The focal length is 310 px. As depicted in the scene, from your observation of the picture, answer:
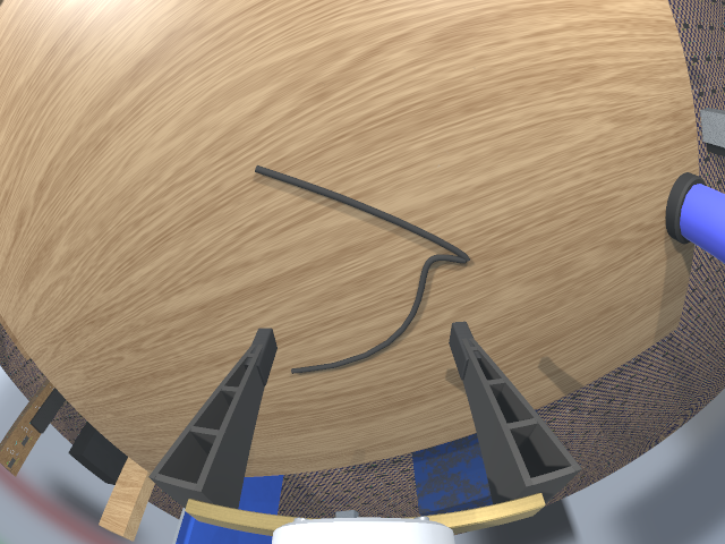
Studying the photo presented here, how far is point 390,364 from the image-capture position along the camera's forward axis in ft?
1.068

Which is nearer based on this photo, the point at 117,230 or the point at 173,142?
the point at 173,142

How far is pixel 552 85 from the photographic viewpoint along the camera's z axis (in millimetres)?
192

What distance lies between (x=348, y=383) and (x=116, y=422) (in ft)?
1.695

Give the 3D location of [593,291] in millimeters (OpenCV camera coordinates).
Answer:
(266, 23, 286)

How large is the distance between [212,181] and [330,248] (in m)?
0.118

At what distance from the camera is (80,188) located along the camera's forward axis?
224mm

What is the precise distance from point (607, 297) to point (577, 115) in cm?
22.0

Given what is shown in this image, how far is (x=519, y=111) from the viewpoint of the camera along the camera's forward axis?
205 mm

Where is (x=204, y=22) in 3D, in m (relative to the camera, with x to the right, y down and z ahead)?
(-0.127, -0.201, 0.167)

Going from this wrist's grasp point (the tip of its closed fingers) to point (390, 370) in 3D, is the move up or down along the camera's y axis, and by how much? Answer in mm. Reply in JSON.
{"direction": "down", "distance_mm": 72}

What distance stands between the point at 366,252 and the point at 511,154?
150mm

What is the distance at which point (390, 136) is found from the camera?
21.9 cm

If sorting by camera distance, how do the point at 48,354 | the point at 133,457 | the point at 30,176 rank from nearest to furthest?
1. the point at 30,176
2. the point at 48,354
3. the point at 133,457

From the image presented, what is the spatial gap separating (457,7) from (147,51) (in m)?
0.259

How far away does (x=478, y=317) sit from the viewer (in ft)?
0.978

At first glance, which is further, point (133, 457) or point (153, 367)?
point (133, 457)

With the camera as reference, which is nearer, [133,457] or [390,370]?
[390,370]

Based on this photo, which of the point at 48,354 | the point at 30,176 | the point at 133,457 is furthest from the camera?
the point at 133,457

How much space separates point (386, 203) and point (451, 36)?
0.147 meters

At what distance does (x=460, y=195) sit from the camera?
0.240 m

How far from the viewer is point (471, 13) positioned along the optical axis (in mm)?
169

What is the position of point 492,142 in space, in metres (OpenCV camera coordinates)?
(0.105, -0.105, 0.219)

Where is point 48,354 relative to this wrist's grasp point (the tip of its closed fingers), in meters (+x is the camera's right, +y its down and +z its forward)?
(-0.596, 0.119, 0.179)

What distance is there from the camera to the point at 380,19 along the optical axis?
17.5 cm

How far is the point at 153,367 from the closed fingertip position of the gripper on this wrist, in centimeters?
34.3

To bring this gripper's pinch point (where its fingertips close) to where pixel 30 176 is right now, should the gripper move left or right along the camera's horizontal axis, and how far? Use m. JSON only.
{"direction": "left", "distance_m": 0.415}
